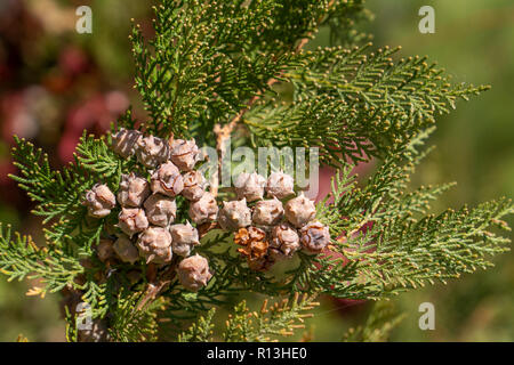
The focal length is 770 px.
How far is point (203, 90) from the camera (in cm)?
28.0
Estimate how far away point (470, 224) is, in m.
0.289
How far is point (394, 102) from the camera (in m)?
0.289
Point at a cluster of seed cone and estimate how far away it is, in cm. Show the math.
Location: (157, 205)
Endpoints: (138, 131), (189, 289)
Size in the image = sqrt((189 - 138)^2 + (289 - 131)^2) = 166 px
Actual size ≈ 5.9 cm
Depth = focal length * actual size / size in the image = 770 * 5.9 / 166 = 27.4 cm
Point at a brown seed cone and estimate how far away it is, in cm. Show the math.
Location: (167, 180)
Endpoints: (161, 164), (173, 196)
Size in the image = sqrt((173 - 161)^2 + (196 - 164)^2) = 34 px
Actual size ≈ 1.2 cm
Depth = focal length * actual size / size in the image = 770 * 1.2 / 34 = 27.2 cm
